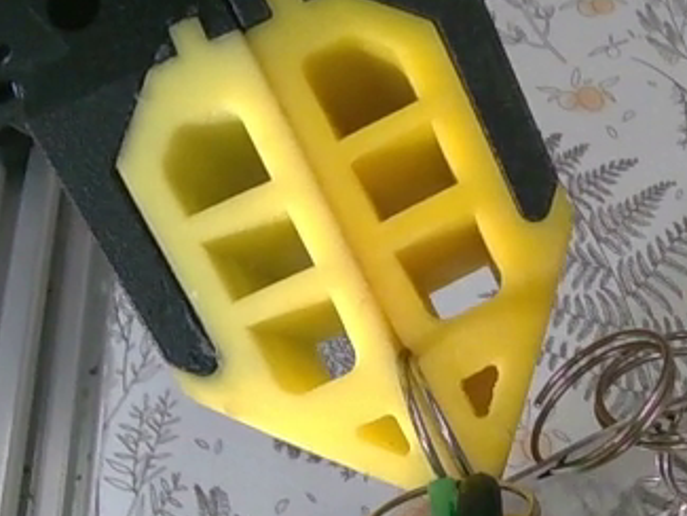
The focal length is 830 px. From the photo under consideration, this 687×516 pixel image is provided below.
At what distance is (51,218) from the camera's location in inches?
13.20

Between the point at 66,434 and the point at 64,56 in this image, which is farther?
the point at 66,434

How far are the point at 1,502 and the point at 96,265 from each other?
3.55 inches

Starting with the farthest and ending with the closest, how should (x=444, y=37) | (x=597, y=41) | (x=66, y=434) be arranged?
(x=597, y=41) > (x=66, y=434) > (x=444, y=37)

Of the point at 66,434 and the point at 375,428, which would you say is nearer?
the point at 375,428

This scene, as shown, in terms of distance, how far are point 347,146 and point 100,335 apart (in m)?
0.238

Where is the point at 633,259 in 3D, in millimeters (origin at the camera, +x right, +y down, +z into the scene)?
(111, 0, 306)

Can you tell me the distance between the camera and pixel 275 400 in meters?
0.098

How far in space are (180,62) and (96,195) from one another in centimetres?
1.8

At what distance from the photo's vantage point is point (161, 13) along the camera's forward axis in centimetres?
9.7

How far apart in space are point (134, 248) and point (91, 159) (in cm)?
1.1

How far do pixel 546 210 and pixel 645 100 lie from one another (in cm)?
27.7

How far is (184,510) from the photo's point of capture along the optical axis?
273 millimetres

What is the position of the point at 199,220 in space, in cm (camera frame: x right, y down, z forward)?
(-1.6, -0.4, 9.6)

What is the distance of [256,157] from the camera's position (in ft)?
0.338

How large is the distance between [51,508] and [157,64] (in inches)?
8.94

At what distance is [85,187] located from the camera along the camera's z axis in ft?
0.320

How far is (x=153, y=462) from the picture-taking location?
0.282 metres

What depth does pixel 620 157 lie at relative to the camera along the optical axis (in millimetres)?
329

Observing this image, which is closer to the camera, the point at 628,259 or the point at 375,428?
the point at 375,428

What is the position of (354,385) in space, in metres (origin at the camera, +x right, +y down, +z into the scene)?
(0.001, 0.015, 0.097)

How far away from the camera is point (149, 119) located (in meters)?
0.095

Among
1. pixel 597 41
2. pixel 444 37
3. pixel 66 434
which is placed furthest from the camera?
pixel 597 41
